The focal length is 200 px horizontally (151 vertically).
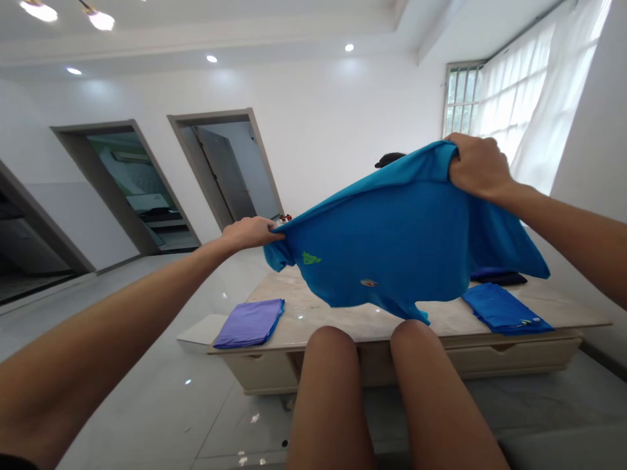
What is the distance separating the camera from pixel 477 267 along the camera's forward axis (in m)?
0.370

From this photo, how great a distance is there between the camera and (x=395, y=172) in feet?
1.021

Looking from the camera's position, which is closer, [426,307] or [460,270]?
[460,270]

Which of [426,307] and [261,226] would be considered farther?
[426,307]

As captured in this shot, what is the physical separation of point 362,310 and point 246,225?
62.5 centimetres

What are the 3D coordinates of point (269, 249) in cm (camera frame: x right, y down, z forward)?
(-9.9, 4.6, 49.9)

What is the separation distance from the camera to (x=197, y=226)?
3.519 m

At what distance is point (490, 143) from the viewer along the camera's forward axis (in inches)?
9.14

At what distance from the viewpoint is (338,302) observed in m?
0.630

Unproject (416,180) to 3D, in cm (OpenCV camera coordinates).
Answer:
(16.9, -12.0, 31.3)

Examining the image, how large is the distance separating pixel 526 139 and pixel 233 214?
3740 mm

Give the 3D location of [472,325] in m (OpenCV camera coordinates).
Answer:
(0.531, 0.404, 0.596)

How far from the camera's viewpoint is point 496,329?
55.2cm

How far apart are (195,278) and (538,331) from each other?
933 mm

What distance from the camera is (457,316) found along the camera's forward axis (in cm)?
64.1

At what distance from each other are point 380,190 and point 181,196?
3385mm

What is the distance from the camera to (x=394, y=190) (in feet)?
1.093

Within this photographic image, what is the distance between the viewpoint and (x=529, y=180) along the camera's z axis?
58.97 inches

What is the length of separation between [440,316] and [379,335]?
9.61 inches

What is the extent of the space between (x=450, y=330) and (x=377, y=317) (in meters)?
0.244
